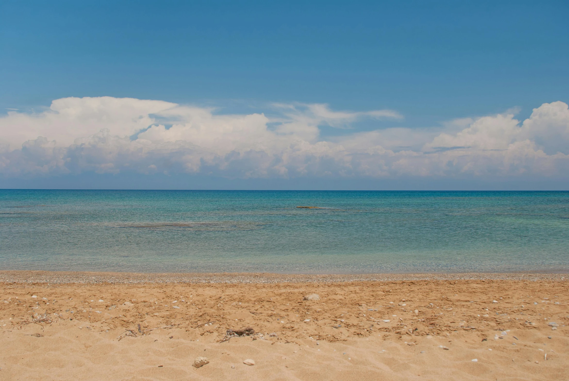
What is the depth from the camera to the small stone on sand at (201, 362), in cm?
550.0
